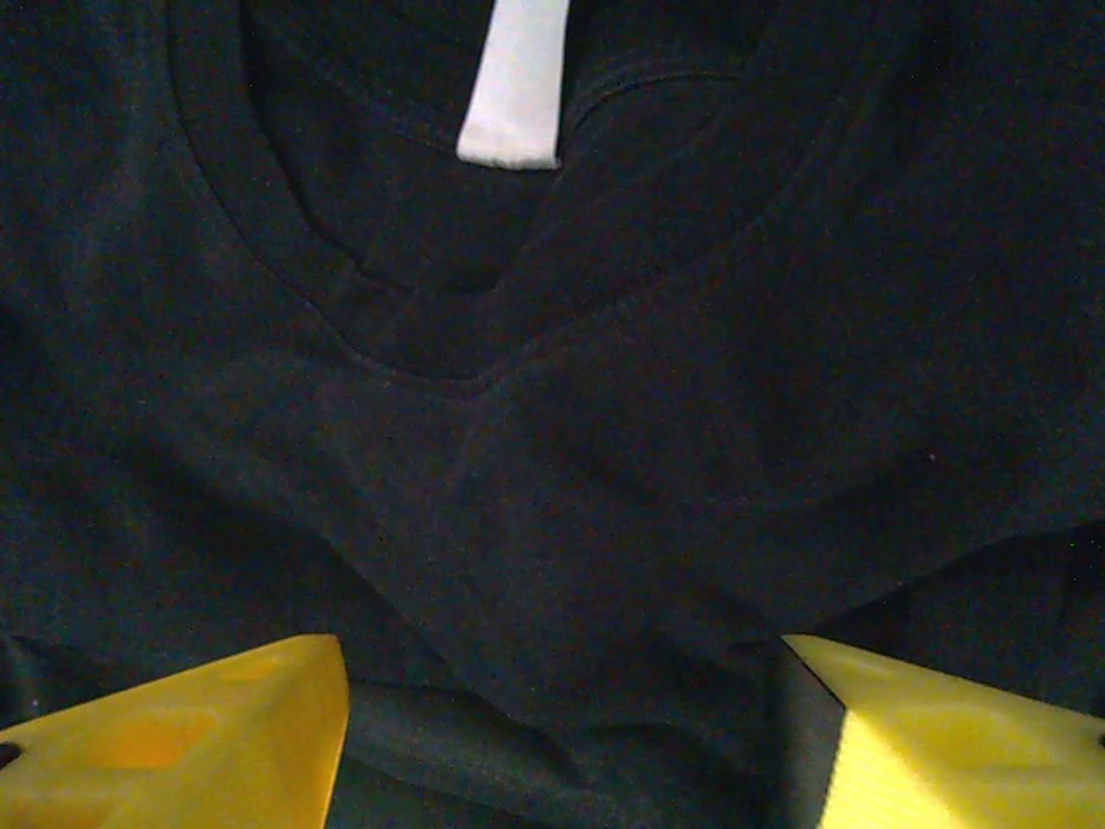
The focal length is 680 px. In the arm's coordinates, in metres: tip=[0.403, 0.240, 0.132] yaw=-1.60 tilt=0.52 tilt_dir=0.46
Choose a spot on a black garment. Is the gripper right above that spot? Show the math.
Black garment: pixel (570, 449)
Spot straight below the gripper: (613, 587)
Gap right in the image ≈ -0.007 m
Gap up in the image ≈ 0.029 m
Image right, in the arm's axes = (cos(yaw), sin(yaw)) = (cos(-1.60), sin(-1.60)) = (-0.029, -1.000)
Image up, in the arm's axes = (-sin(yaw), cos(yaw)) = (1.000, -0.029)
Move = gap right × image right + gap up × image up = -0.007 × (-0.029, -1.000) + 0.029 × (1.000, -0.029) = (0.029, 0.006) m
Target = tip + move = (0.403, 0.240) + (0.029, 0.006) = (0.432, 0.246) m
Distance to move = √(0.029² + 0.006²) = 0.030 m
Lined up (within 0.02 m)? 0.030 ≥ 0.02, so no
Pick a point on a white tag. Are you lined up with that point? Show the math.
White tag: pixel (513, 78)
Spot straight below the gripper: (613, 587)
Gap right in the image ≈ -0.025 m
Gap up in the image ≈ 0.115 m
Image right, in the arm's axes = (cos(yaw), sin(yaw)) = (cos(-1.60), sin(-1.60)) = (-0.029, -1.000)
Image up, in the arm's axes = (-sin(yaw), cos(yaw)) = (1.000, -0.029)
Move = gap right × image right + gap up × image up = -0.025 × (-0.029, -1.000) + 0.115 × (1.000, -0.029) = (0.116, 0.022) m
Target = tip + move = (0.403, 0.240) + (0.116, 0.022) = (0.519, 0.262) m
Distance to move = √(0.116² + 0.022²) = 0.118 m
Lined up (within 0.02 m)? 0.118 ≥ 0.02, so no
